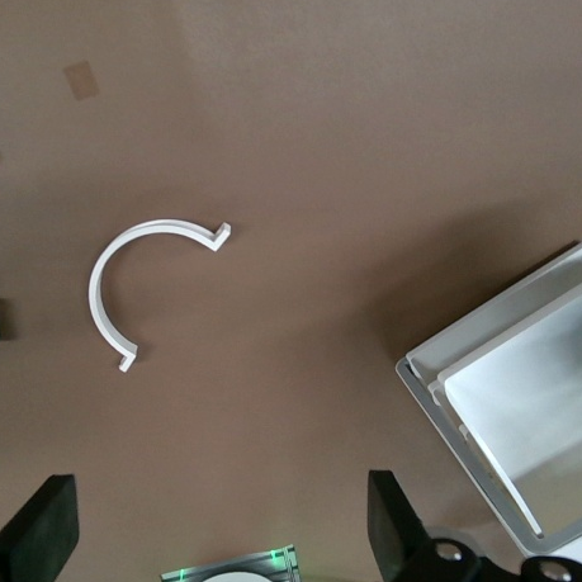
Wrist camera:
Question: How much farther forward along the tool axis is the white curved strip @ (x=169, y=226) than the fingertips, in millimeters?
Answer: 338 millimeters

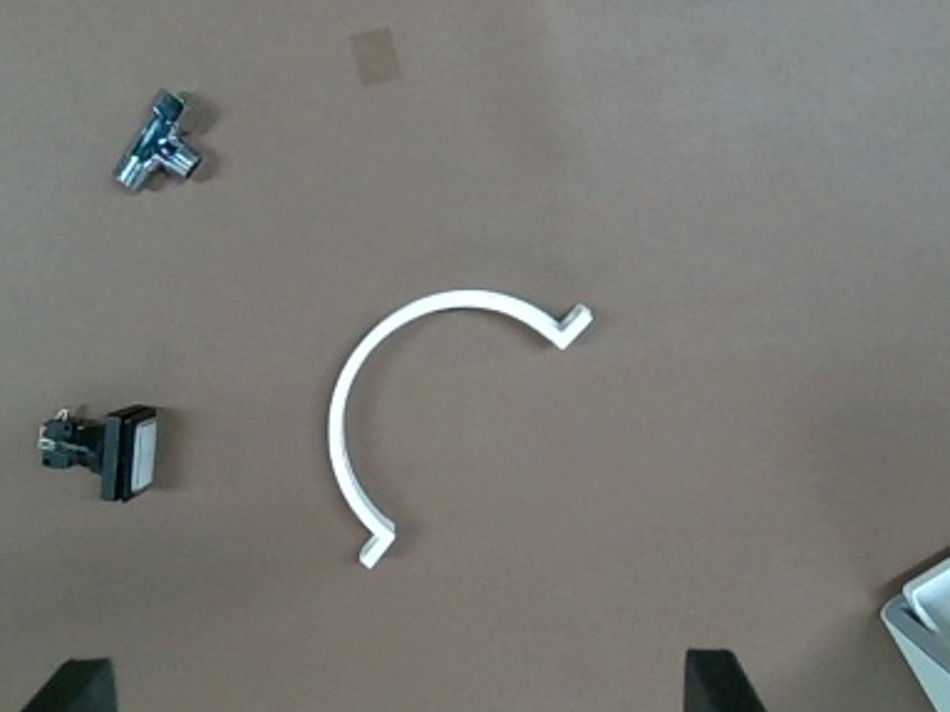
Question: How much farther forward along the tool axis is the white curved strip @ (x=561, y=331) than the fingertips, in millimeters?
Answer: 396 millimeters

